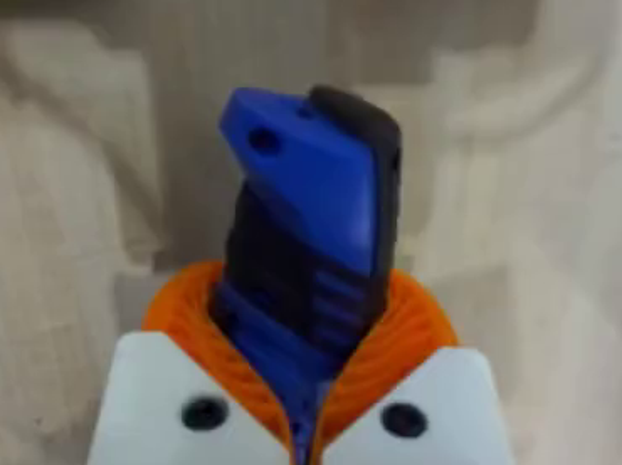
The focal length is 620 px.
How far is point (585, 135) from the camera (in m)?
0.214
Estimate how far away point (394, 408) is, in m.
0.129
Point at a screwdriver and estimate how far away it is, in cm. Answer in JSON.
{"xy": [310, 212], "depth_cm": 15.3}
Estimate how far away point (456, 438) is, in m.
0.120
